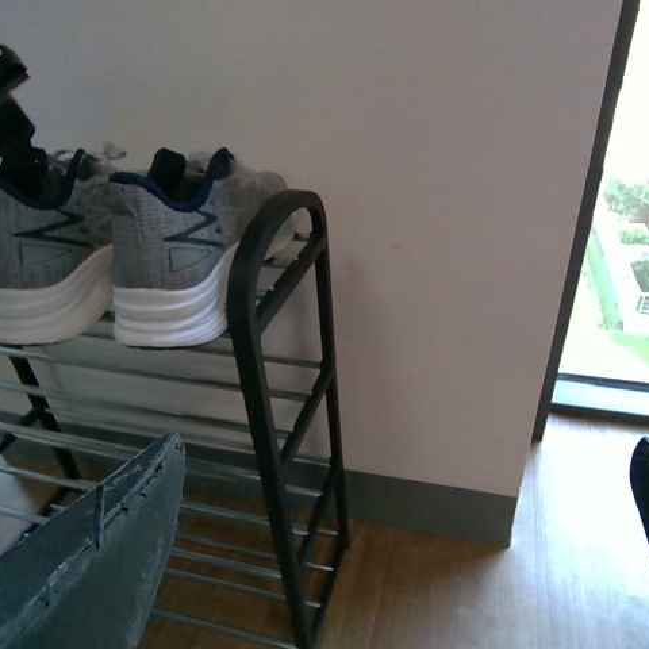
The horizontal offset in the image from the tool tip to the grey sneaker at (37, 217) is 0.228 m left.
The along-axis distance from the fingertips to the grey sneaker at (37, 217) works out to 0.272 m.
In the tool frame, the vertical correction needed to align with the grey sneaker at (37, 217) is 0.044 m down.
